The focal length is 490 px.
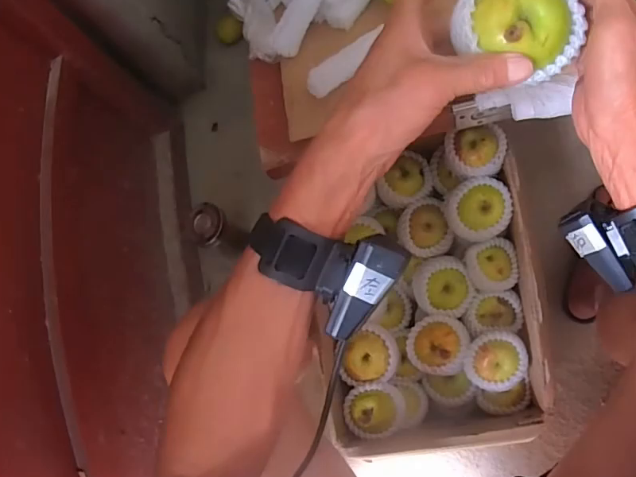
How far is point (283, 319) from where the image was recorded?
0.994 feet

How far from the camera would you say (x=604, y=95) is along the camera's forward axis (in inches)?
9.62

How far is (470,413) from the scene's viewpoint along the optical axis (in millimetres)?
644

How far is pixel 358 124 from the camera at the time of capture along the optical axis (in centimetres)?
27.3

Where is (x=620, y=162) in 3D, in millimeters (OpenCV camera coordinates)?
(178, -52, 253)

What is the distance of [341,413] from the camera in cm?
59.0

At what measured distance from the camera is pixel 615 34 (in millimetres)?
228

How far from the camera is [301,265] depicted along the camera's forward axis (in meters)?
0.29

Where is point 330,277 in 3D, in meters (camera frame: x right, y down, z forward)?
(0.008, 0.024, 0.305)

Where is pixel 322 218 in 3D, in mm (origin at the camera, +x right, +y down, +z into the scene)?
(3, -12, 293)

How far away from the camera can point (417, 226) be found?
63.8cm

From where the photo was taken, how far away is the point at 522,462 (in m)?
0.71
